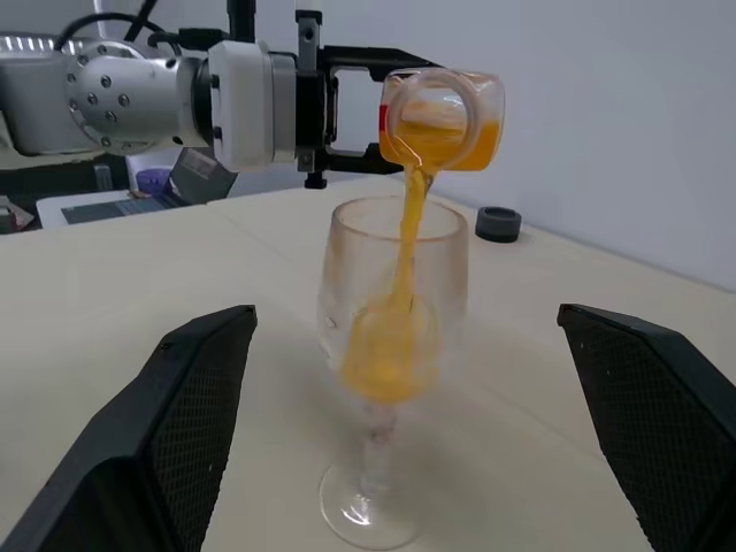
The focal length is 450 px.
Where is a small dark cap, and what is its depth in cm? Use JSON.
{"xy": [497, 221], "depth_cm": 65.4}
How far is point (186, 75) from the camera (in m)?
0.238
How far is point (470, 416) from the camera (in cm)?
33.7
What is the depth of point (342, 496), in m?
0.269
